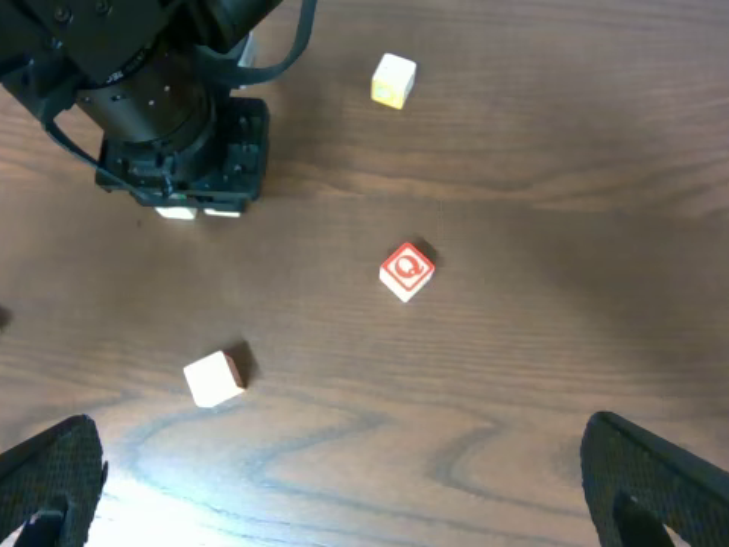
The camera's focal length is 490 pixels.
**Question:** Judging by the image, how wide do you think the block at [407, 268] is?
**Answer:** Approx. 3.6 centimeters.

